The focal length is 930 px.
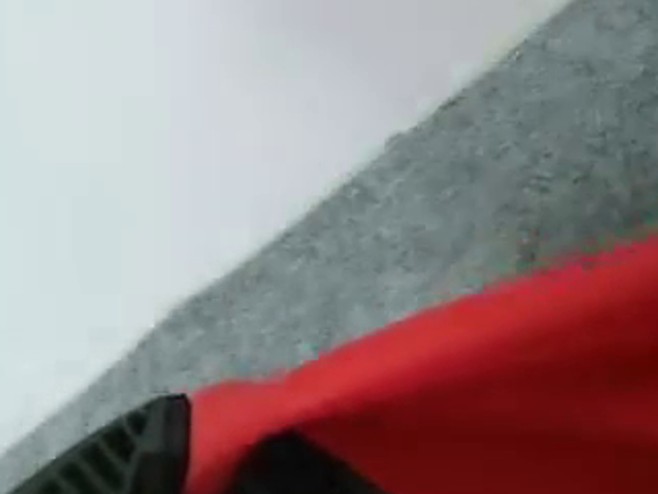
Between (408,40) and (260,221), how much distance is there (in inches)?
3.42

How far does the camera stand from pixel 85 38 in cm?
28.4

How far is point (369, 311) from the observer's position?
1.077ft

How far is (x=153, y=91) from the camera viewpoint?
1.001 feet

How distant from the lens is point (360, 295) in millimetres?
333

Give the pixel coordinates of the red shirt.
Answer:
[624,427]

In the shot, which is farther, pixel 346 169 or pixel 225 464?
pixel 346 169

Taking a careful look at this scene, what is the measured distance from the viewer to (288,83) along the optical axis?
32.3 centimetres

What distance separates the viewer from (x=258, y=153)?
0.34 meters

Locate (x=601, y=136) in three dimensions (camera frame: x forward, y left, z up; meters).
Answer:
(0.311, -0.088, 0.036)

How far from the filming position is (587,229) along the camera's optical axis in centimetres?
30.1

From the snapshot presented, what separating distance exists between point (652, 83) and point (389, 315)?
0.11m

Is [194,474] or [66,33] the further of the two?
[66,33]

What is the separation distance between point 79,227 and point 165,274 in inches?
1.71

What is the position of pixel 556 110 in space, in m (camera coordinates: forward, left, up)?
(0.323, -0.076, 0.046)

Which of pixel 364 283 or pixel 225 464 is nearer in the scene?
pixel 225 464

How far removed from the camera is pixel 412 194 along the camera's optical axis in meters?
0.34
